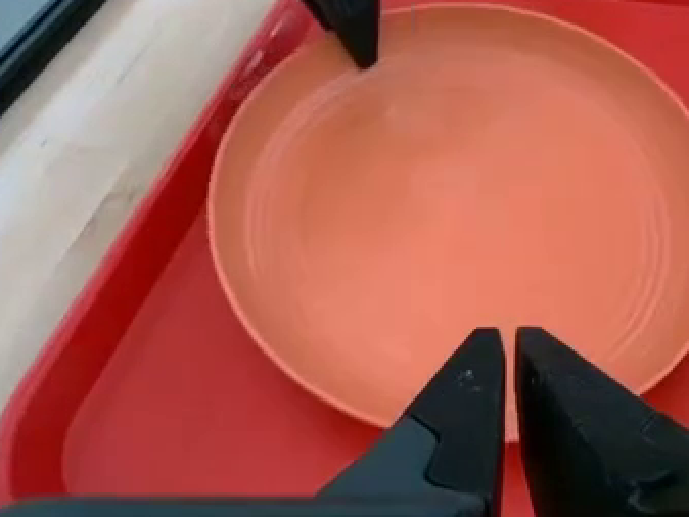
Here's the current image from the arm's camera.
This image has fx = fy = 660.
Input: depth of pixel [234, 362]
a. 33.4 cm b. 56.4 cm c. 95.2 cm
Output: a
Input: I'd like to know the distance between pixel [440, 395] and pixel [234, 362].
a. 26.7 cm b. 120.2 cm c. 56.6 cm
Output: a
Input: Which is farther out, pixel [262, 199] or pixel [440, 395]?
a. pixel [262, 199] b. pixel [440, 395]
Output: a
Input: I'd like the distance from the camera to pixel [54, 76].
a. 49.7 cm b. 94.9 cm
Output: a
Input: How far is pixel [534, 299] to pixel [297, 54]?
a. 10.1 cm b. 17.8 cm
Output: b
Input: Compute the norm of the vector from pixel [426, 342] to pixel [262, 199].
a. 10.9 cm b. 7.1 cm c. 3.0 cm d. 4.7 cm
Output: a
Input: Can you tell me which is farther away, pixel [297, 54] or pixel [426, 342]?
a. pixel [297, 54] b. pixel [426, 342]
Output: a
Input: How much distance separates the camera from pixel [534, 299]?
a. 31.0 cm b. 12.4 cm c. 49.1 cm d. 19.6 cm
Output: a
